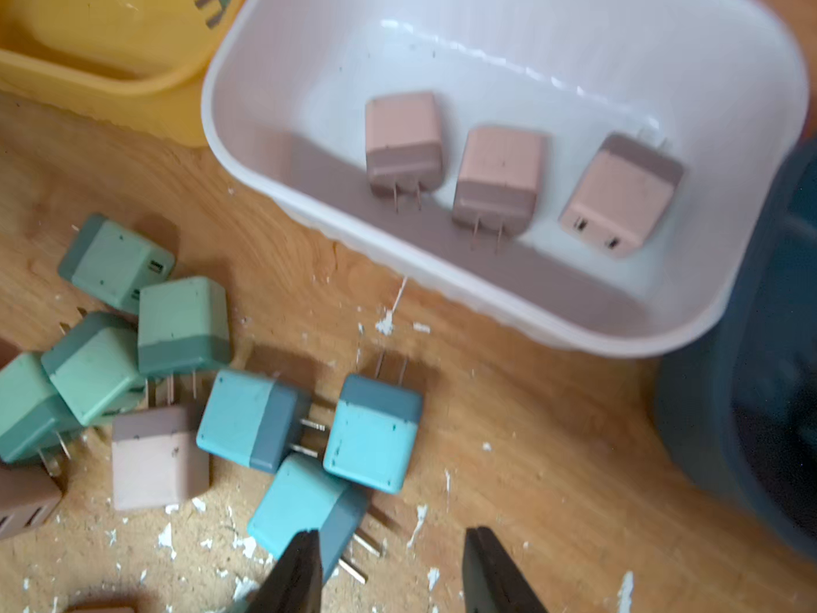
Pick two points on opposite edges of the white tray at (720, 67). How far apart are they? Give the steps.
Actual size ≈ 22.6 cm
Edges: (230, 173), (776, 173)
Size in pixels = 776 - 230 = 546 px
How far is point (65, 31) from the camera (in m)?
0.285
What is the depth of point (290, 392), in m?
0.195
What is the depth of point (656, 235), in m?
0.211
